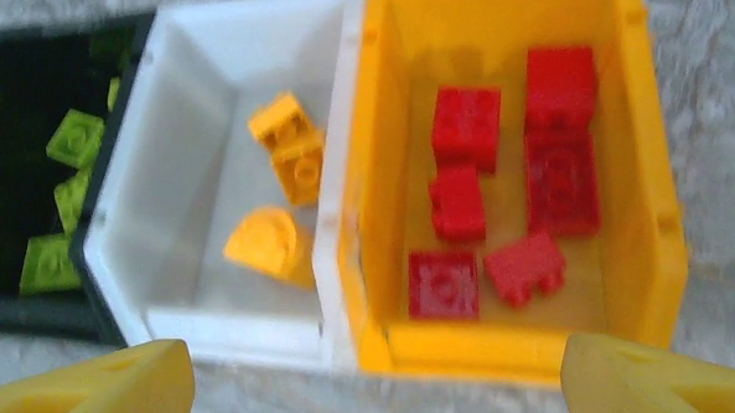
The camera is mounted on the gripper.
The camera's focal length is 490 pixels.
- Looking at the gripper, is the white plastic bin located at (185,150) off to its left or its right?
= left
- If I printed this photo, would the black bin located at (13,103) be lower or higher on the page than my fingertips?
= higher
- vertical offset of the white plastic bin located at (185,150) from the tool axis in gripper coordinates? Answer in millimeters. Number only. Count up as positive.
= -32
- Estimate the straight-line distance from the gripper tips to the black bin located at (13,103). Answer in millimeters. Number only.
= 317
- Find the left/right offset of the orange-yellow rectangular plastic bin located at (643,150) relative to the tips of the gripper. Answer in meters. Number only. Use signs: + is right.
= 0.098
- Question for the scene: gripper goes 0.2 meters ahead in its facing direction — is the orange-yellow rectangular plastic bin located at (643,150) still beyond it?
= no
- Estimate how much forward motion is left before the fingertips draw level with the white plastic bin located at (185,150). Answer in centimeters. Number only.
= 18.5
